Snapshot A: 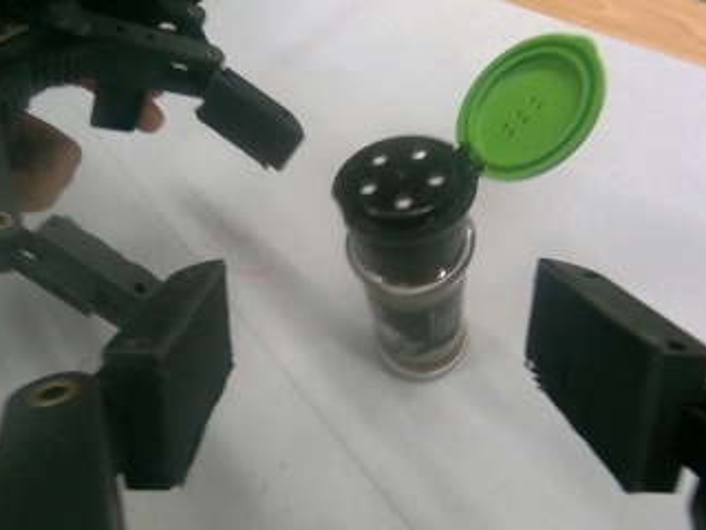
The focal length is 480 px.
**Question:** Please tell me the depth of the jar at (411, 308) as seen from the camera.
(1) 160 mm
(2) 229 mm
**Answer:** 1

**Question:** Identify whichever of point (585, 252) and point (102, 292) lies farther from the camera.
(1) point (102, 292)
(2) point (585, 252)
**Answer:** 2

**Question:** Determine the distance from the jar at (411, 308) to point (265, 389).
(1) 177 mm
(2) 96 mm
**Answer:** 2

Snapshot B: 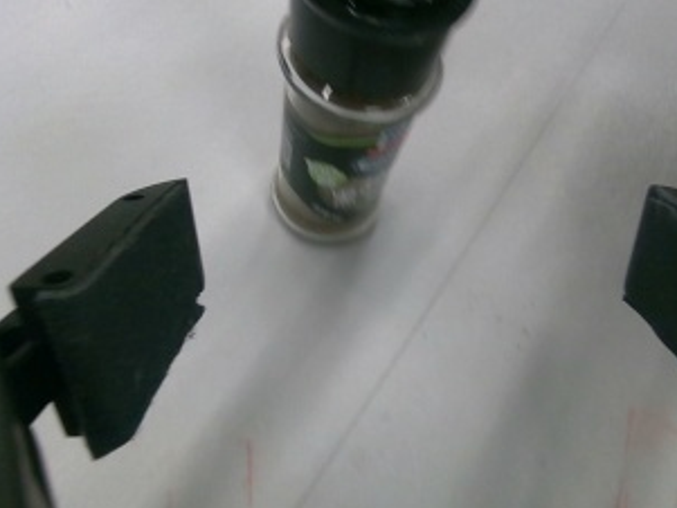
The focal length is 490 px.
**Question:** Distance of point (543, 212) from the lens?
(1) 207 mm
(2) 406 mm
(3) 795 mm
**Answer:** 1

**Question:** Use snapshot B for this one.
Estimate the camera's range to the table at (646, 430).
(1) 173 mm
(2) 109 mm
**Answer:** 1

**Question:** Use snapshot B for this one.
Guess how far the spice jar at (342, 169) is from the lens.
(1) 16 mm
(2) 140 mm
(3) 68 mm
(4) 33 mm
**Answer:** 2

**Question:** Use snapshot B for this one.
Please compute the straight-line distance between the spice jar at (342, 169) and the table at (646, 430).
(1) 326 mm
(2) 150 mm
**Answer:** 2

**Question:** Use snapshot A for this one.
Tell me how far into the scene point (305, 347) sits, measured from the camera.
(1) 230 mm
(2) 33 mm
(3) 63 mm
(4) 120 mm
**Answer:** 1

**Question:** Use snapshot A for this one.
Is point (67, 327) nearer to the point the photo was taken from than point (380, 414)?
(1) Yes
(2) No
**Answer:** 2

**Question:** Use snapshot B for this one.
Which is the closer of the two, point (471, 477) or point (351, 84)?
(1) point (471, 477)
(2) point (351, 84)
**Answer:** 2

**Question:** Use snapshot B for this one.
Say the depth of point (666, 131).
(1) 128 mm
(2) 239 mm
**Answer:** 2

